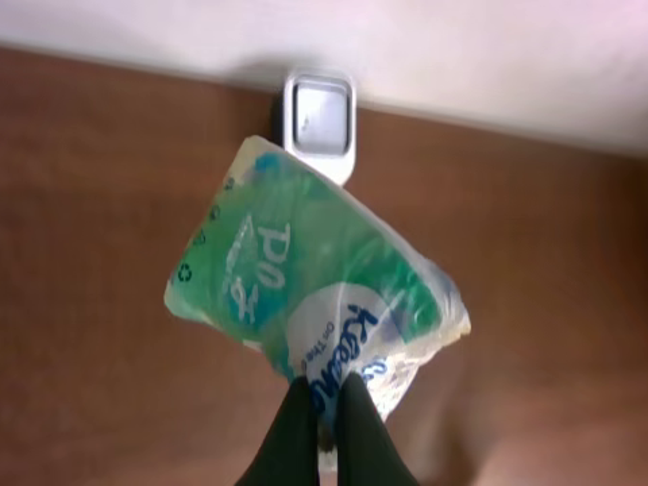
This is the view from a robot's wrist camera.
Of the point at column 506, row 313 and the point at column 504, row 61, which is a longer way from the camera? It would be the point at column 506, row 313.
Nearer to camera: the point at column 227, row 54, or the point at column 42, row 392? The point at column 42, row 392 is nearer.
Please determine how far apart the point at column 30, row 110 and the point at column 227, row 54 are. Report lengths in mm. Around 210mm.
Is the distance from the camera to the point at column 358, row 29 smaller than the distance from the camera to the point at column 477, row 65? yep
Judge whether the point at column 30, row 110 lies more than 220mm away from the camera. yep
